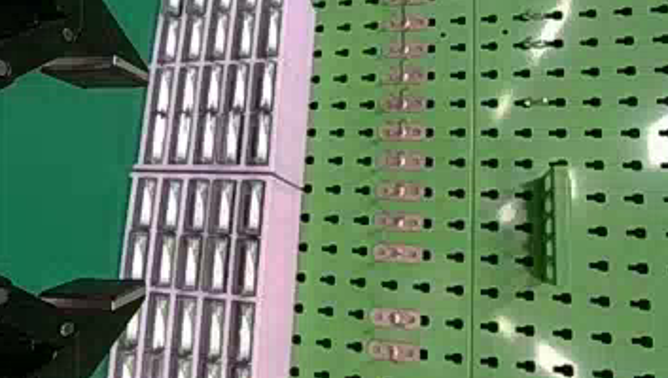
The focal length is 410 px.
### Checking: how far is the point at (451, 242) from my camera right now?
Roughly 25.3 inches from the viewpoint.

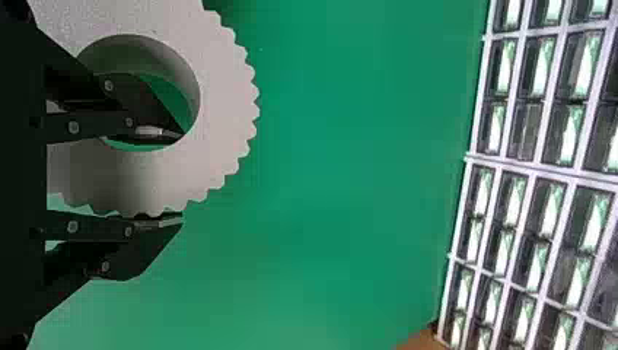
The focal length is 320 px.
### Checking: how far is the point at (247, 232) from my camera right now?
Roughly 11.1 inches from the viewpoint.

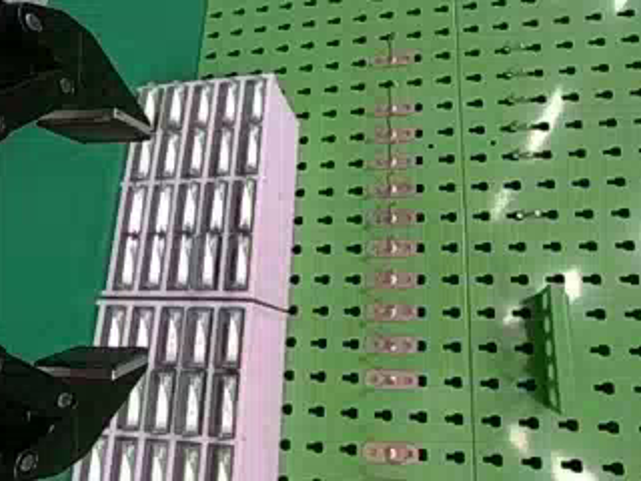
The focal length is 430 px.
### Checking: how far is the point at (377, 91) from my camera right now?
Roughly 30.1 inches from the viewpoint.

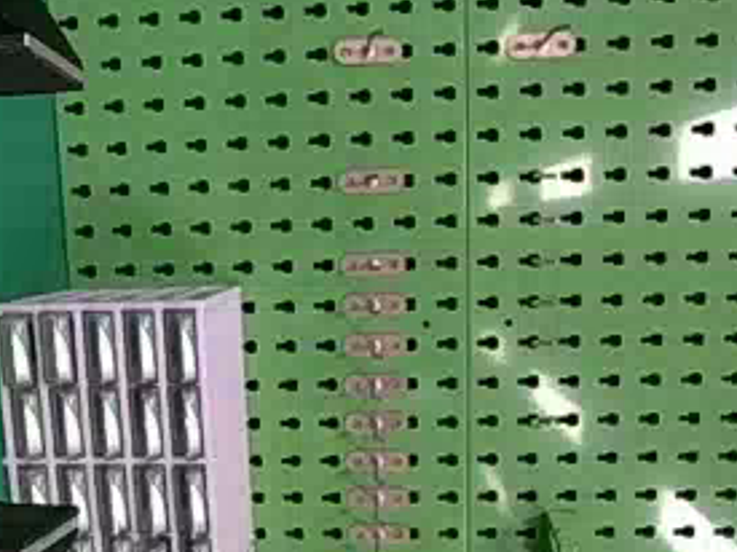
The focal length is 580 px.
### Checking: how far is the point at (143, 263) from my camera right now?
Roughly 28.2 inches from the viewpoint.

